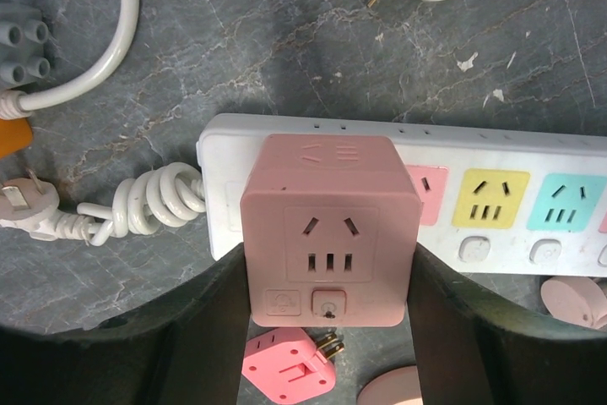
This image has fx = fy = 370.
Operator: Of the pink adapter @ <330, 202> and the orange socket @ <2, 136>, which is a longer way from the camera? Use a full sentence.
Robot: Of the pair the pink adapter @ <330, 202> and the orange socket @ <2, 136>, the one farther out is the orange socket.
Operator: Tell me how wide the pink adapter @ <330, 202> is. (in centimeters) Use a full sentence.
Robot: The real-world width of the pink adapter @ <330, 202> is close to 5.7 centimetres.
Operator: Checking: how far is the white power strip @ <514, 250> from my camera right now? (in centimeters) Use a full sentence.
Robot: From the viewpoint of this photo, the white power strip @ <514, 250> is 20.3 centimetres away.
